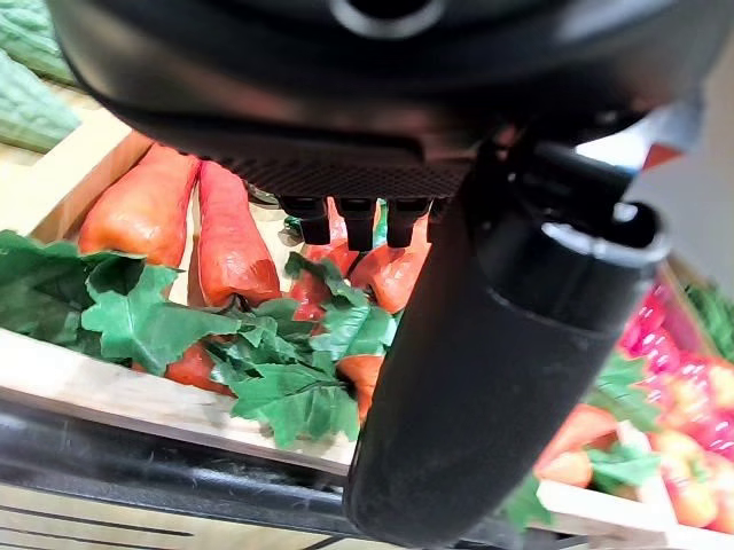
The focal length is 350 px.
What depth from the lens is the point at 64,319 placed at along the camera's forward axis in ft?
0.43

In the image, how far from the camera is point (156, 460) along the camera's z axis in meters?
0.13

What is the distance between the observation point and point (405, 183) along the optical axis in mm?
73

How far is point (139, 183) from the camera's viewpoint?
0.555ft

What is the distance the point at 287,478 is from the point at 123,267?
0.11 metres

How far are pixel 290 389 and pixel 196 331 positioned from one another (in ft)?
0.14

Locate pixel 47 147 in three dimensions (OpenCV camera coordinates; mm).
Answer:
(-176, -74, 178)

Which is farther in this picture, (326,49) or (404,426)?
(404,426)

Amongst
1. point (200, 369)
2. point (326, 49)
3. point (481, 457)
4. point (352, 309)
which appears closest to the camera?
point (326, 49)

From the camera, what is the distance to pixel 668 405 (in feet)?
1.10

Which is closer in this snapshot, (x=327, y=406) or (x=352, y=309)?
(x=327, y=406)

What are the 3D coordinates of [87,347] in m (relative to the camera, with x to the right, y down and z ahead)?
(-0.112, 0.022, 0.131)

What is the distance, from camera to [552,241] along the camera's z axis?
4.3cm

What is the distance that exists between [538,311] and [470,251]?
0.01 metres

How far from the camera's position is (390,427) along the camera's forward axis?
7.3cm

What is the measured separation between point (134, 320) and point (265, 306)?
50 millimetres

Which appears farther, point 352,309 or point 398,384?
point 352,309

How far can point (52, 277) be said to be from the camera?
0.13 meters

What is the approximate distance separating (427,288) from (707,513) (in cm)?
36.0

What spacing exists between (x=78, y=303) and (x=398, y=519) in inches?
5.50

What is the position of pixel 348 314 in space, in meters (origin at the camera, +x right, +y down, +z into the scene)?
(-0.019, 0.013, 0.177)

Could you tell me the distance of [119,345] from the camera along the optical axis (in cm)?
12.8

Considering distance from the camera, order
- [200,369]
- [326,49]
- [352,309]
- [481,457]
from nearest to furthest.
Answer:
[326,49], [481,457], [200,369], [352,309]
